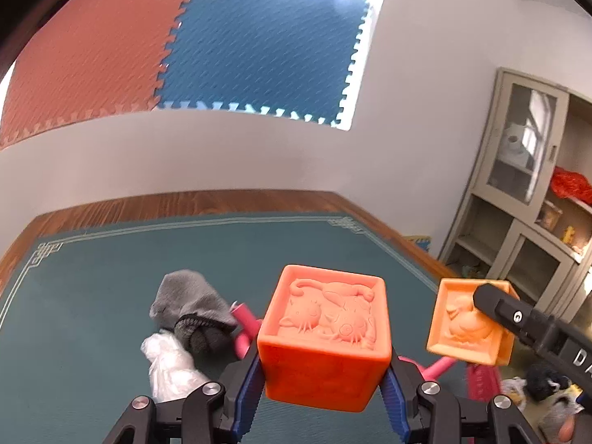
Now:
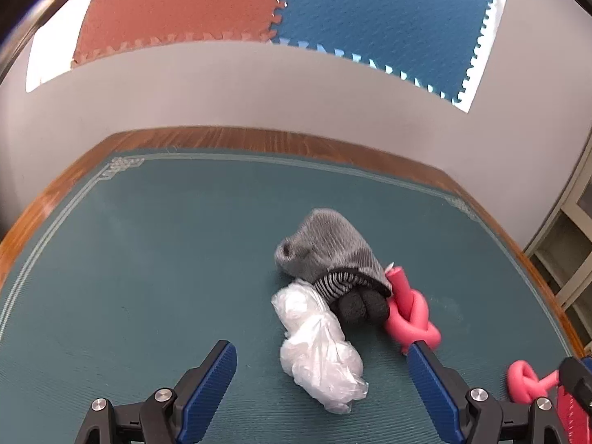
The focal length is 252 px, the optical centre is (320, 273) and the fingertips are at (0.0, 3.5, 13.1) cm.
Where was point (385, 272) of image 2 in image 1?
[230, 309]
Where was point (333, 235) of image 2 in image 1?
[181, 291]
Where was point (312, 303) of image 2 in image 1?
[164, 345]
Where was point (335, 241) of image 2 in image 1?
[183, 295]
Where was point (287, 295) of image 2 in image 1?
[147, 342]
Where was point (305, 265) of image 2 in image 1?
[165, 317]
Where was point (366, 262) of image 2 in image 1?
[209, 306]
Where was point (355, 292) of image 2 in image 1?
[198, 332]
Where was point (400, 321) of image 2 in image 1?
[243, 347]
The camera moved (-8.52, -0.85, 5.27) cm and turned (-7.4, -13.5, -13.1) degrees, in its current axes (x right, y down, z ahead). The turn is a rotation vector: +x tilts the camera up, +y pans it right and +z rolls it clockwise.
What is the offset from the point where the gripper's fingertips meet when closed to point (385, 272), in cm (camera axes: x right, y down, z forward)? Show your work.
Match in image 1: (230, 309)
Lens distortion: too large to triangulate
Depth ≈ 19.7 cm
Right of the camera ≈ 5.3 cm
Down from the camera ≈ -0.1 cm
From the fingertips = (right, down, depth) - fingertips = (5.3, -0.1, 19.7) - (0.0, 3.5, 13.1) = (5.3, -3.6, 6.6) cm
Between the fingers? no
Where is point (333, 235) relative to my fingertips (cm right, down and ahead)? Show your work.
Match in image 1: (181, 291)
Lens distortion: too large to triangulate
Depth ≈ 18.1 cm
Right of the camera = (x - centre x) * depth / focal length = (333 - 320) * 18.1 / 252 = 0.9 cm
Down from the camera = (y - centre y) * depth / focal length = (235 - 273) * 18.1 / 252 = -2.7 cm
From the fingertips = (right, down, depth) - fingertips = (0.9, -2.7, 18.1) - (0.0, 3.5, 13.1) = (0.9, -6.2, 5.0) cm
Between the fingers? no
